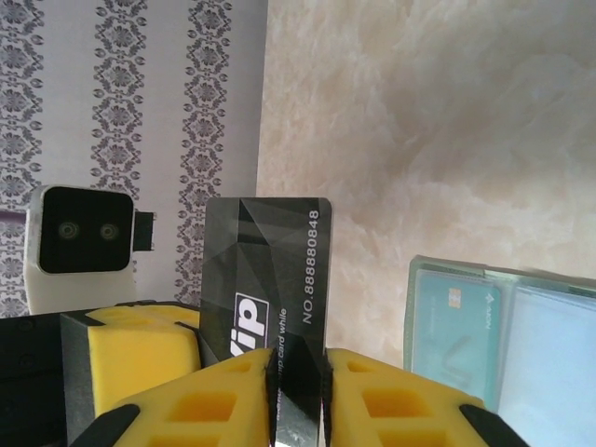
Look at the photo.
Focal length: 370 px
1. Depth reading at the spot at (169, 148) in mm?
~600 mm
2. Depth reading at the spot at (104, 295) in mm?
~189 mm
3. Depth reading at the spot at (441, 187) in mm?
~231 mm
